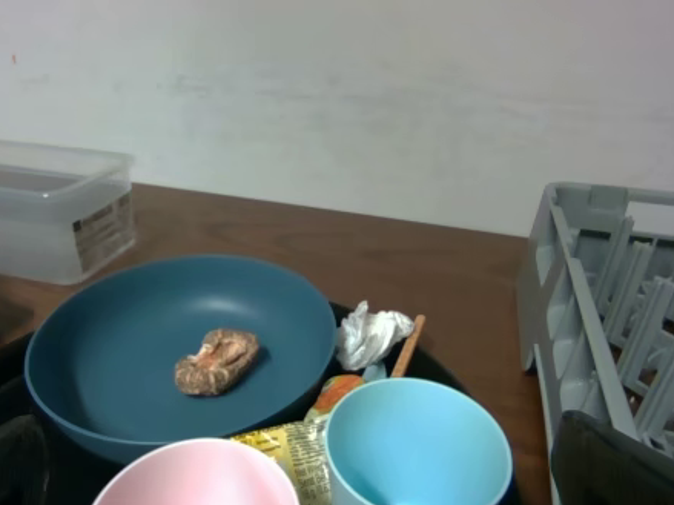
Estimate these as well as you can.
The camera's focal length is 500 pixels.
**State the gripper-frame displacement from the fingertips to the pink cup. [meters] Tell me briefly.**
0.041 m to the left, 0.104 m down and 0.081 m forward.

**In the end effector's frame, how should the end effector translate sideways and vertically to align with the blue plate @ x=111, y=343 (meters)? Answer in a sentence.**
It's 0.145 m to the left and 0.134 m down in the gripper's frame.

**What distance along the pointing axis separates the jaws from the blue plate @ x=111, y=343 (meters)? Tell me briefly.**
0.250 m in the pointing direction.

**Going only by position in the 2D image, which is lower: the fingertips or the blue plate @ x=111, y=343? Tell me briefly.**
In the 2D image, the fingertips appear lower than the blue plate @ x=111, y=343.

